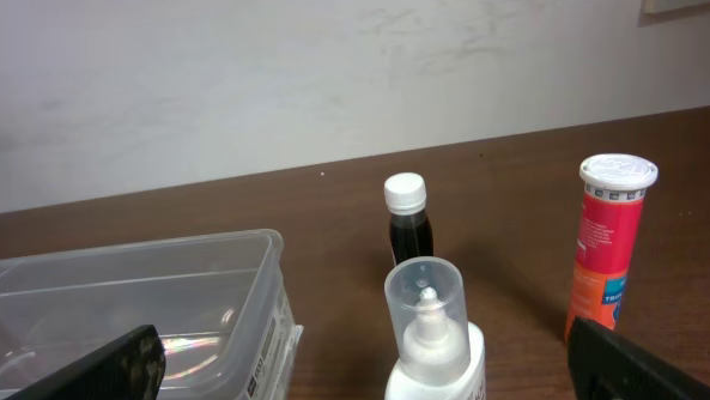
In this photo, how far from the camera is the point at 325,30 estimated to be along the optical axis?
554 mm

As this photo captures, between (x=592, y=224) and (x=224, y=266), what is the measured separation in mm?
254

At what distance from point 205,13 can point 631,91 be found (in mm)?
631

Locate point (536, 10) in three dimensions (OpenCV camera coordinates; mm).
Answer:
(249, -260, 532)

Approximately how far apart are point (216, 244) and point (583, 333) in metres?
0.264

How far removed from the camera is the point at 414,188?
28.2 cm

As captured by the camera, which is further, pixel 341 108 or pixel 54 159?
pixel 54 159

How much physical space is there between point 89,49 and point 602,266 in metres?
0.699

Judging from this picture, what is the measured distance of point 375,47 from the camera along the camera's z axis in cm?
56.2

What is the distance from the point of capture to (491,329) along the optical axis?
0.969 ft

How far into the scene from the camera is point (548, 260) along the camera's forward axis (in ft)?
1.143

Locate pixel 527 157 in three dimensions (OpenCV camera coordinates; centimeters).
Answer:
(23.4, -5.8, 52.9)

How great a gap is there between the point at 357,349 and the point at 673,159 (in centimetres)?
43.4

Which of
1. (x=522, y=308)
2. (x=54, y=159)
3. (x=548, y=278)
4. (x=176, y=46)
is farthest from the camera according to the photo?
(x=54, y=159)

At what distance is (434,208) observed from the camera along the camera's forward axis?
460mm

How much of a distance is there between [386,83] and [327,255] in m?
0.299

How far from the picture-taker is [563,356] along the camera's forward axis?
0.292ft

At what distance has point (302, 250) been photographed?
432mm

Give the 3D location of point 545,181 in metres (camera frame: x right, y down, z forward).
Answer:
(0.227, -0.022, 0.465)

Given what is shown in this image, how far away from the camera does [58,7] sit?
0.550 meters

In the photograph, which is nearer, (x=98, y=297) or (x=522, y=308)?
(x=522, y=308)

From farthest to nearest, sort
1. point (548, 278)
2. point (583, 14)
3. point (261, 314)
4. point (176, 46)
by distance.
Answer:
1. point (176, 46)
2. point (583, 14)
3. point (548, 278)
4. point (261, 314)

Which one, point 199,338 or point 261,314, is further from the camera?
point 199,338
